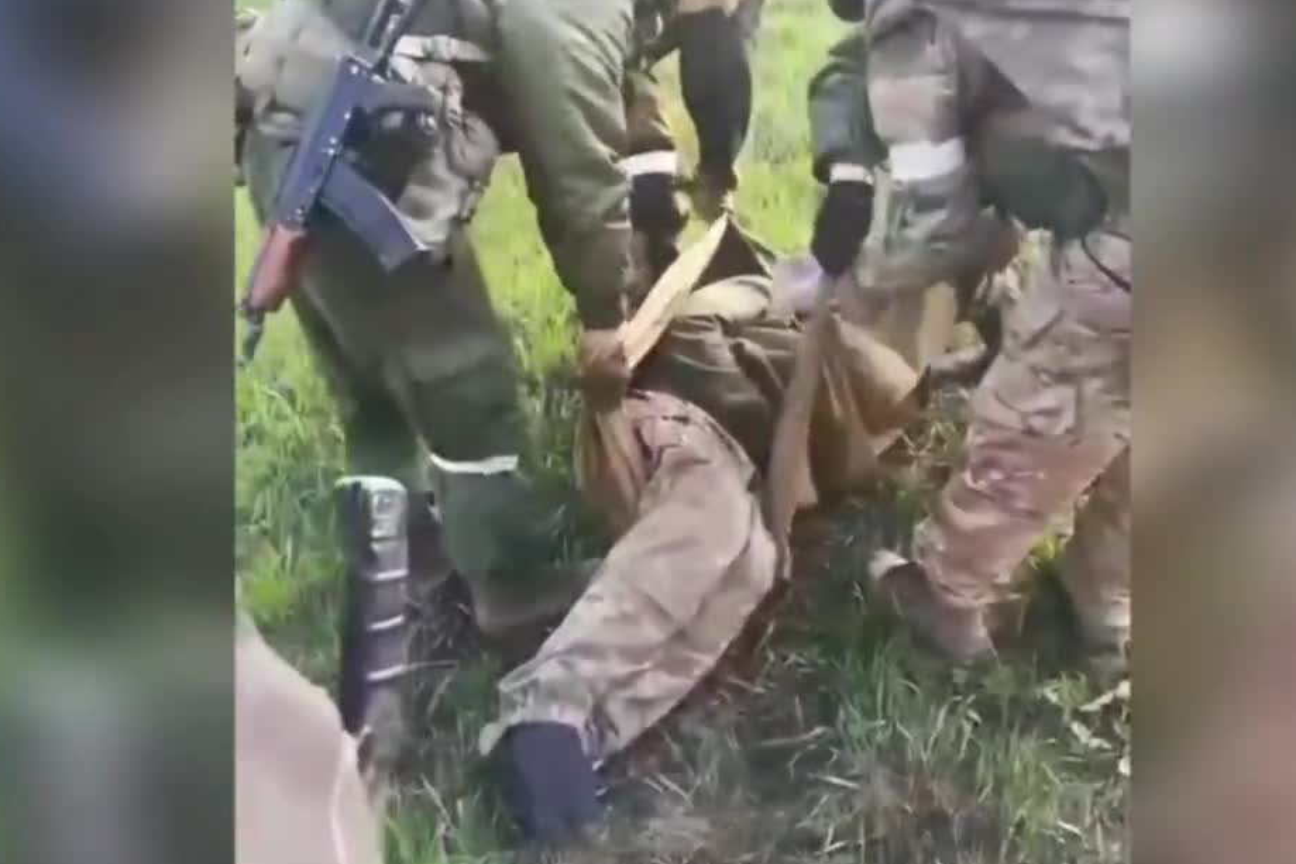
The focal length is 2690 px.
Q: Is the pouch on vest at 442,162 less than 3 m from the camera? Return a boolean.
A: false
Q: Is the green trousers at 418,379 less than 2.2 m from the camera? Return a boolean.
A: false
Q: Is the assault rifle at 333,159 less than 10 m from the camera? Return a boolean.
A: true
